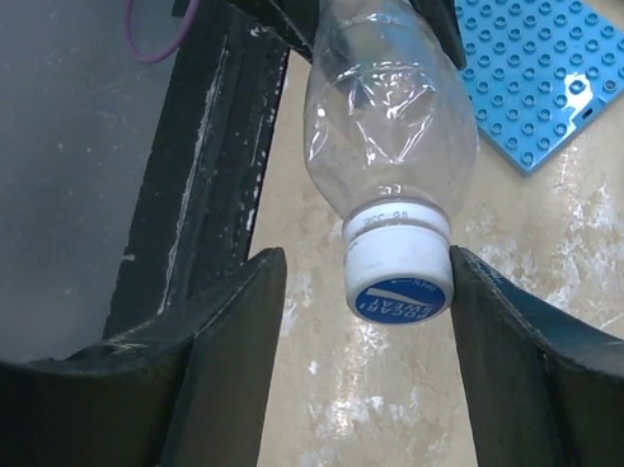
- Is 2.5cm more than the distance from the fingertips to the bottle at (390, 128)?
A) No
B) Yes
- A)
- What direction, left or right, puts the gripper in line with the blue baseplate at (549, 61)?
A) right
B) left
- A)
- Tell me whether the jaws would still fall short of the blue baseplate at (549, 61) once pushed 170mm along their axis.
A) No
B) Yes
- B)
